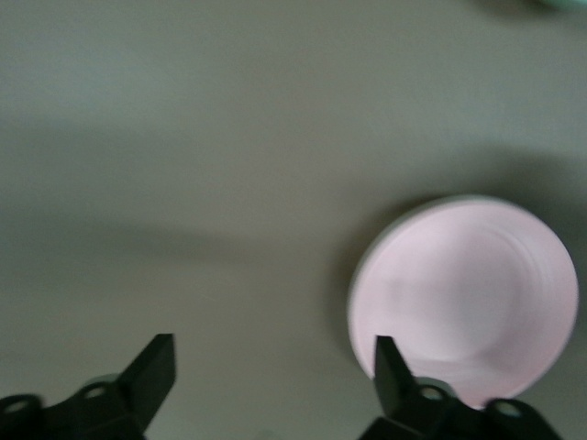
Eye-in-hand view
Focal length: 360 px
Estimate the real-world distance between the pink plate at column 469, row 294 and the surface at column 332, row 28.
The distance is about 26.4 cm.

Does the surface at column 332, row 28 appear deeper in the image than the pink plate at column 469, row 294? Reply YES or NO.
NO

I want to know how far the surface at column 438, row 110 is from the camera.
The surface at column 438, row 110 sits about 30.3 cm away.

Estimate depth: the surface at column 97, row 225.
I'd say 31.9 cm.

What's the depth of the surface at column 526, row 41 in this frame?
Maybe 29.2 cm.

